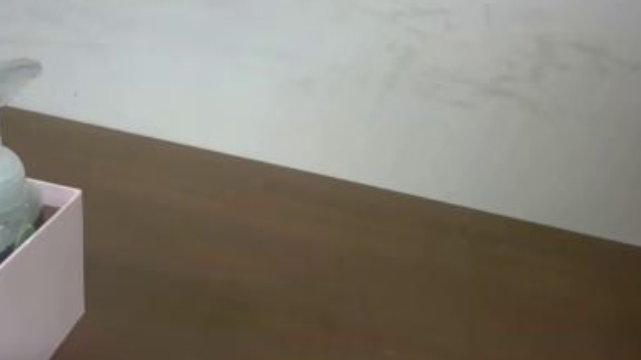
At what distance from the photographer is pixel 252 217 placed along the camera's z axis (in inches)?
19.99

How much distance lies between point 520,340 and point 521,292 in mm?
75

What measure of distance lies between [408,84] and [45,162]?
380 millimetres

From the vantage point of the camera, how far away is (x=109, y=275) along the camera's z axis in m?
0.385

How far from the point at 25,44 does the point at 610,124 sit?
637 millimetres

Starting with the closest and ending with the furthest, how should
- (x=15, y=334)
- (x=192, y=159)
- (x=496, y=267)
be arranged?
(x=15, y=334)
(x=496, y=267)
(x=192, y=159)

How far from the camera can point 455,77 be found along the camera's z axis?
57.0 cm

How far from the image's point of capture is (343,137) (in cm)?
60.8

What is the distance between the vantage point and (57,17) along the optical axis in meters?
0.589

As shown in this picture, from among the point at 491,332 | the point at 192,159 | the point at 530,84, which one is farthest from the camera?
the point at 192,159

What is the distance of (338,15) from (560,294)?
336 mm

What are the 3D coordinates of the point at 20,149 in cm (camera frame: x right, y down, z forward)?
(-31.4, -3.3, 54.2)

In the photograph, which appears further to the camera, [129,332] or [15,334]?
[129,332]

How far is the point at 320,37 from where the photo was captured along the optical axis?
22.33 inches

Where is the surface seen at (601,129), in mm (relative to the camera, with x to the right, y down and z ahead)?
(282, -50, 575)

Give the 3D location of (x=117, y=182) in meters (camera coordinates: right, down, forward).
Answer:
(-0.201, 0.002, 0.520)

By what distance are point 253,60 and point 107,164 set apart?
0.623ft

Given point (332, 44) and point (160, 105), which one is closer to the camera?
point (332, 44)

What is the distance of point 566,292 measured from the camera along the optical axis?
501 millimetres

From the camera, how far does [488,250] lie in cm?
54.2

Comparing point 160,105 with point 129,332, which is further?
point 160,105

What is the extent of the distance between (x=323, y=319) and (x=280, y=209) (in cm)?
16.7

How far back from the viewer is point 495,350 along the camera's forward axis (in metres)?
0.400
